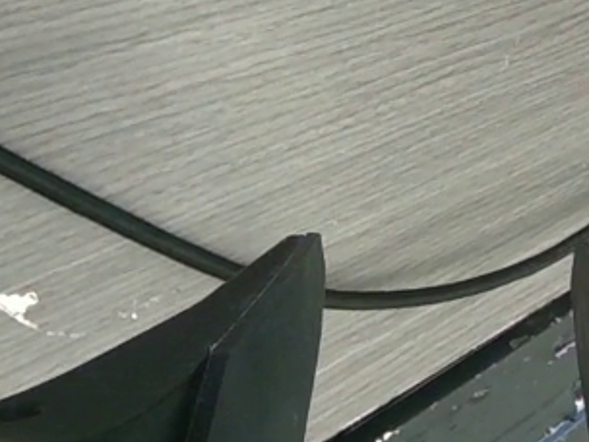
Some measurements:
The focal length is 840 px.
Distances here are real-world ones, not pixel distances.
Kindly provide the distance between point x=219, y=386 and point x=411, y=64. ~0.227 meters
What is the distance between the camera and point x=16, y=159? ~0.232 meters
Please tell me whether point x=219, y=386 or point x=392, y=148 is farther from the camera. point x=392, y=148
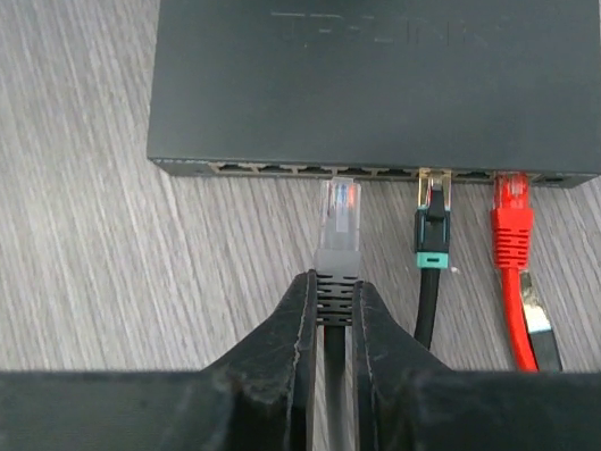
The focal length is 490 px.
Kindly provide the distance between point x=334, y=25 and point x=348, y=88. ~0.024 meters
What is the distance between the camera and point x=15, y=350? ~0.196 meters
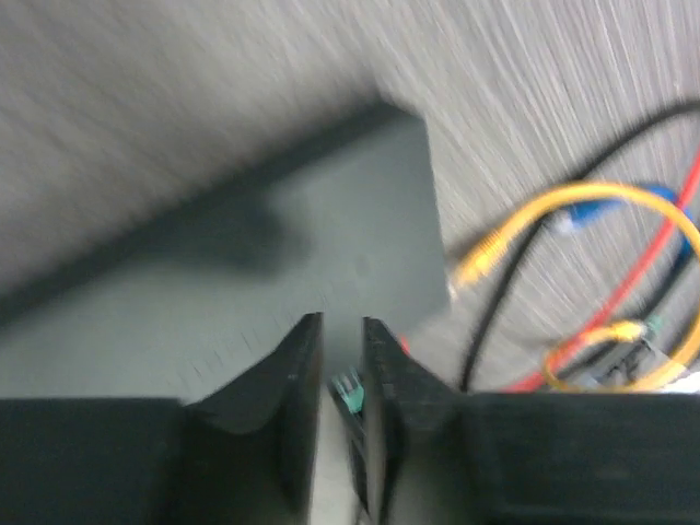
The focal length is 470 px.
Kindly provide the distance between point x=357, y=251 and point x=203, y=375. ~0.069 meters
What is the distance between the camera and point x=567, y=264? ~0.314 meters
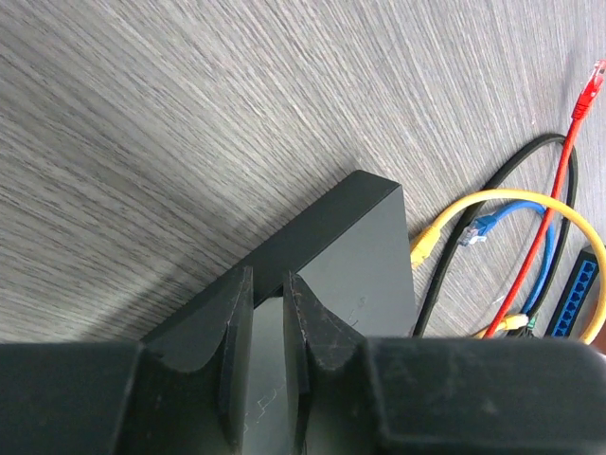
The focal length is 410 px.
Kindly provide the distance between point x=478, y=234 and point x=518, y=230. ~0.118 meters
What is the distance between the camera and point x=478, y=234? ~0.281 meters
